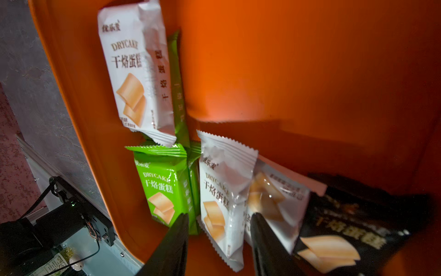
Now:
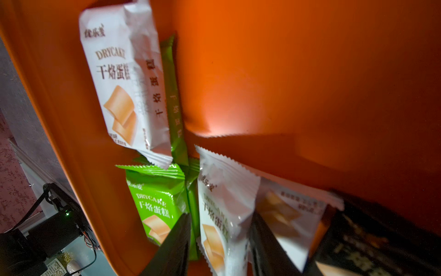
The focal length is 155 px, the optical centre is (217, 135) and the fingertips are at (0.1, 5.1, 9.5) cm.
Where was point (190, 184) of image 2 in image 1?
[192, 164]
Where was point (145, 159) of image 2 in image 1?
[151, 141]
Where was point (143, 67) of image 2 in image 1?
[153, 56]
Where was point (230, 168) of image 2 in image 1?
[231, 147]
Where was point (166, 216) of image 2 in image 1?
[170, 191]
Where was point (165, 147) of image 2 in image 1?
[169, 128]
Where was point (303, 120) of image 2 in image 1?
[288, 103]
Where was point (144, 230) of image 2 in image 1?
[149, 208]
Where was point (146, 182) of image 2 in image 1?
[152, 161]
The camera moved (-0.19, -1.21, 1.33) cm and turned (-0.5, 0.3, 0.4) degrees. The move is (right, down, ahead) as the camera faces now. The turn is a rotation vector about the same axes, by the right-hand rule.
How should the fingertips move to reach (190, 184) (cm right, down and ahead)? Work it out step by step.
In image 1: (192, 164)
Lens distortion: small
Without the rotation = (192, 164) rotated by (0.5, -0.3, -0.4) degrees = (191, 163)
Disparity in y = 163 − 184 = -21 px
Pixels from centre = 163 − 135 = 28 px
Depth = (focal length × move down − pixels from centre × move ahead) / disparity = (155 × (-1.21) − 28 × 1.33) / (-21) = (-187.55 − 37.24) / (-21) = -224.79 / (-21) = 10.7 cm
Right of the camera ≈ -1.8 cm
Down from the camera ≈ 3.1 cm
Offset = (right, down, depth) − fingertips = (-1.8, 3.1, 10.7) − (0.1, 5.1, 9.5) = (-1.9, -2.0, 1.2) cm
Is that point where the fingertips would close? no
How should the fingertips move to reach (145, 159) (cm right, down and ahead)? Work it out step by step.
In image 1: (151, 141)
Lens distortion: small
Without the rotation = (151, 141) rotated by (0.5, -0.3, -0.4) degrees = (150, 140)
Disparity in y = 140 − 159 = -19 px
Pixels from centre = 140 − 135 = 5 px
Depth = (focal length × move down − pixels from centre × move ahead) / disparity = (155 × (-1.21) − 5 × 1.33) / (-19) = (-187.55 − 6.65) / (-19) = -194.2 / (-19) = 10.2 cm
Right of the camera = (x − centre x) × depth / focal length = (145 − 217) × 10.2 / 155 = -4.7 cm
Down from the camera = (y − centre y) × depth / focal length = (159 − 135) × 10.2 / 155 = 1.6 cm
Offset = (right, down, depth) − fingertips = (-4.7, 1.6, 10.2) − (0.1, 5.1, 9.5) = (-4.8, -3.5, 0.7) cm
Is that point where the fingertips would close? no
